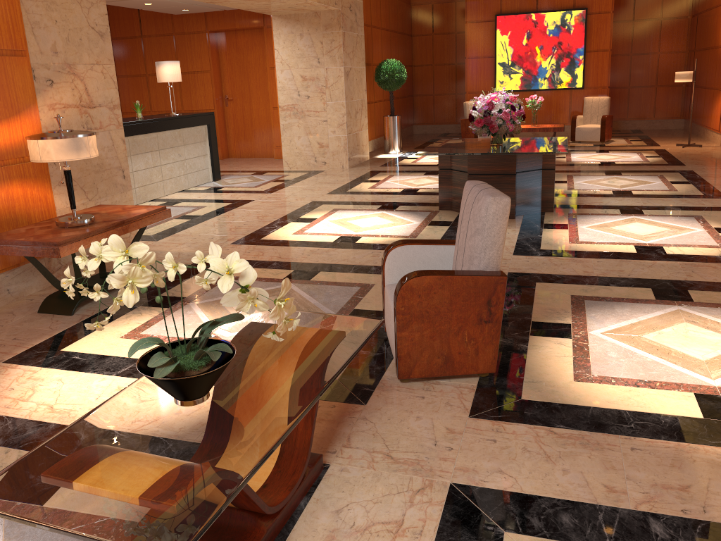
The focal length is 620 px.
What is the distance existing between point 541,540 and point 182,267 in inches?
59.6

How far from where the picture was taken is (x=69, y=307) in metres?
4.53

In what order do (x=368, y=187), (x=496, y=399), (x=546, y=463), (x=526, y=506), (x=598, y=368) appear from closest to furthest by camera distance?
1. (x=526, y=506)
2. (x=546, y=463)
3. (x=496, y=399)
4. (x=598, y=368)
5. (x=368, y=187)

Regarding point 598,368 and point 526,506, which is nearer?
point 526,506

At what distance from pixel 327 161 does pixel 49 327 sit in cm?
766

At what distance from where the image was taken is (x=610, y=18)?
13.7 metres

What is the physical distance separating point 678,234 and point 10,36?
5962mm

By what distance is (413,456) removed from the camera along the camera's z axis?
2.64 meters

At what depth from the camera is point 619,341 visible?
12.0 feet

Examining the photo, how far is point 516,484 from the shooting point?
2.43 m

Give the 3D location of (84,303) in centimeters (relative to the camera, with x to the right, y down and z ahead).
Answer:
(-211, 44, 476)

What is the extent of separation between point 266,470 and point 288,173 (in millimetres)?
9013

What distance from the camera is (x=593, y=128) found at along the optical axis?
13420 millimetres

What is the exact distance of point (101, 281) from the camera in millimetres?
4900

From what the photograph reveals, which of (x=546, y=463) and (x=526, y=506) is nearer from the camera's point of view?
(x=526, y=506)

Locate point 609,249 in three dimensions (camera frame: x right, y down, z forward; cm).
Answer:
(220, 4, 553)

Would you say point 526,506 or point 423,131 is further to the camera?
point 423,131

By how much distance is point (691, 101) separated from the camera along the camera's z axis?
48.5 ft

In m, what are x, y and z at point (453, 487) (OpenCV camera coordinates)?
(0.36, 0.94, 2.43)

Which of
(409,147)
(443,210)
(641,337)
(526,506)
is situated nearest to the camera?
(526,506)

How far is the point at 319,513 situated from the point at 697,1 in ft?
52.5

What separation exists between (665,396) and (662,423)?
0.26 m

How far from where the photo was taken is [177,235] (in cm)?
681
